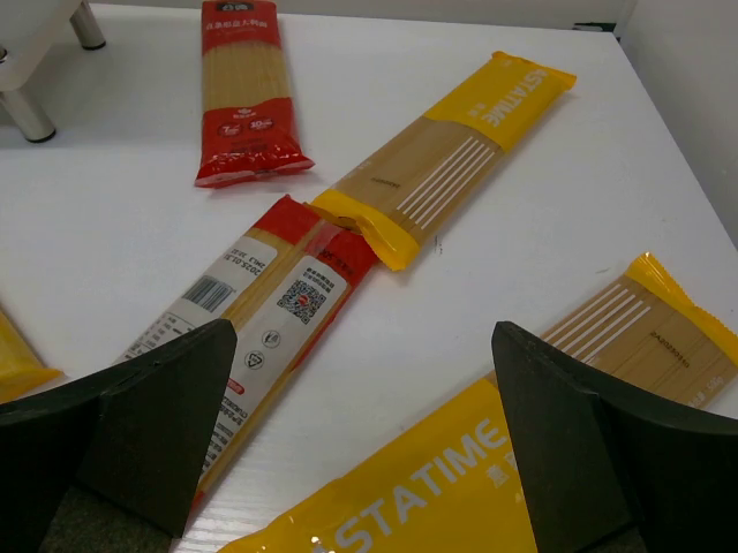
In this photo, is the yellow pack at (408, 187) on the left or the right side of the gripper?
right
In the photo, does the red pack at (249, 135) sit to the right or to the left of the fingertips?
left
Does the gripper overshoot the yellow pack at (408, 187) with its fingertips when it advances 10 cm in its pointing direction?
No.
